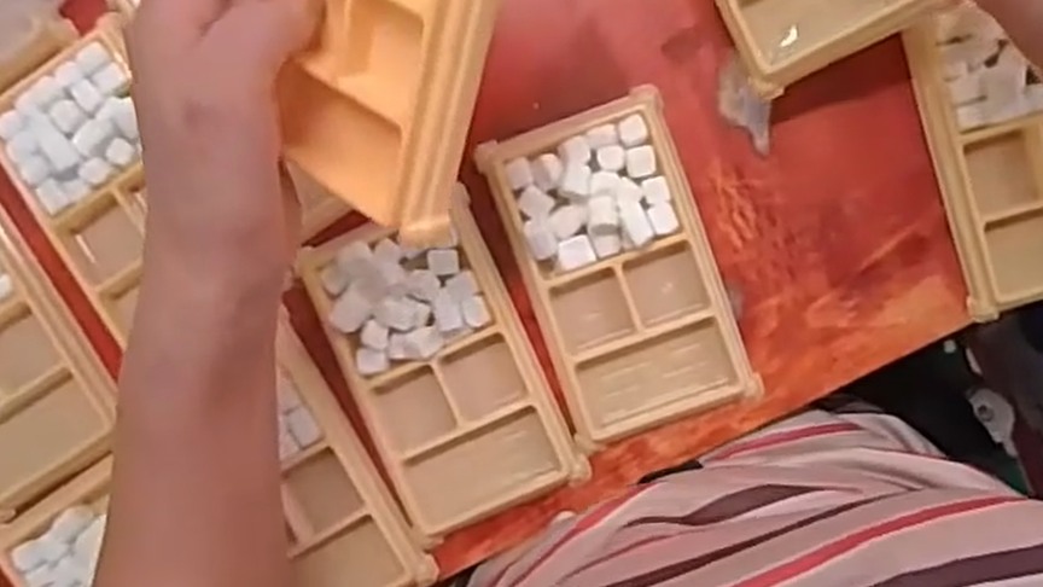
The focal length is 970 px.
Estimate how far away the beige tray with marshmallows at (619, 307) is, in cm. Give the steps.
Endpoints: (564, 118), (670, 421)
Real size ≈ 13.5 cm
Size in pixels = sqrt((670 - 564)^2 + (421 - 118)^2) = 321 px
Distance = focal length * real size / size in pixels = 970 * 13.5 / 321 = 40.8 cm
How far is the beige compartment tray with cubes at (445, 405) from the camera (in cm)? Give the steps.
Endpoints: (372, 224), (500, 511)
Real size ≈ 13.4 cm
Size in pixels = sqrt((500 - 372)^2 + (511 - 224)^2) = 314 px
Distance = focal length * real size / size in pixels = 970 * 13.4 / 314 = 41.4 cm
